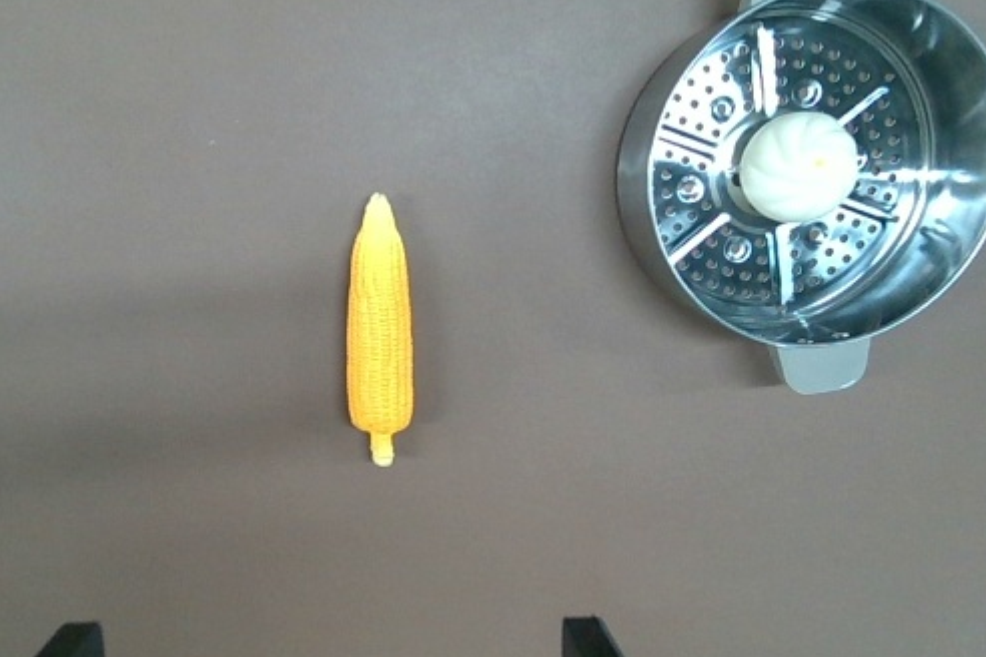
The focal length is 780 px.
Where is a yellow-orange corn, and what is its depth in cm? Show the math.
Location: (383, 337)
Opposite edges: (379, 193), (379, 465)
Span in the image = 465 - 193 = 272 px
Real span ≈ 21.1 cm
Depth = focal length · real span / span in the image = 780 · 21.1 / 272 = 60.5 cm
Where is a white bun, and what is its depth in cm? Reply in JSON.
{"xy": [798, 169], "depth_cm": 53.8}
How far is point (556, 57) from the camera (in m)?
0.561
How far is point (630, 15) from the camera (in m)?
0.554
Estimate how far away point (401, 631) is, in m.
0.670
